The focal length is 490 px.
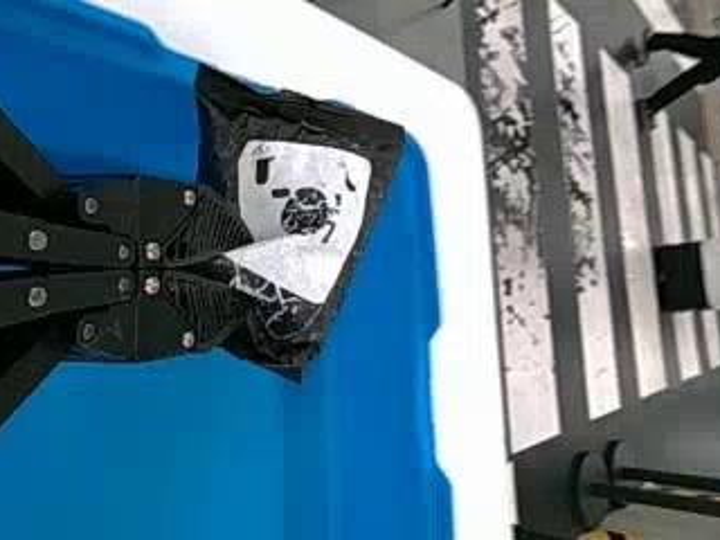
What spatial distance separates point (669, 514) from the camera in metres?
2.155

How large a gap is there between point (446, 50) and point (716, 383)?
411.6 centimetres

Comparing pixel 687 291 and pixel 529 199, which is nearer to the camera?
pixel 529 199

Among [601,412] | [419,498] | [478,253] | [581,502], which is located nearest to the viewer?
[419,498]

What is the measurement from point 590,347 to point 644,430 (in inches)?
33.57

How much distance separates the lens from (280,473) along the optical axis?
288mm

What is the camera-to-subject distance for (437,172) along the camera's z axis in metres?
0.423

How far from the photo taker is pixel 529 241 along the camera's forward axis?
81.56 inches

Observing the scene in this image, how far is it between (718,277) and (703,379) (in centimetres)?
111.2

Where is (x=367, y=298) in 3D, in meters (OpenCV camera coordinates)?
(0.005, 0.017, 0.298)

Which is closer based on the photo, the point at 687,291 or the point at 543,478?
the point at 543,478

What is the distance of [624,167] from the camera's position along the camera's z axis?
306.1 centimetres

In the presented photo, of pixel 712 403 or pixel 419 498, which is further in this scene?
pixel 712 403

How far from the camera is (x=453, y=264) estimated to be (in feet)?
1.383

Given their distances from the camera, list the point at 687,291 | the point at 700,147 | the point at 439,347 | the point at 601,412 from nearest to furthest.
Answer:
the point at 439,347 < the point at 601,412 < the point at 687,291 < the point at 700,147

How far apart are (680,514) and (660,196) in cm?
236.6

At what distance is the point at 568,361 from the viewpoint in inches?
85.54

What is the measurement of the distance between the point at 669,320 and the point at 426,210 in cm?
379.6

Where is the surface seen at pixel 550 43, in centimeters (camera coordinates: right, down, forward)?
(101.2, -120.7, 249.7)

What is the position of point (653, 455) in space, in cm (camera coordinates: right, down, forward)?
(178.0, 112.9, 279.5)

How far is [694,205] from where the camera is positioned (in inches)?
171.88

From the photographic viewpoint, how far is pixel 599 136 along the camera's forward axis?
2832 mm

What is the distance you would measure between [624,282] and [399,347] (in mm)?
2967
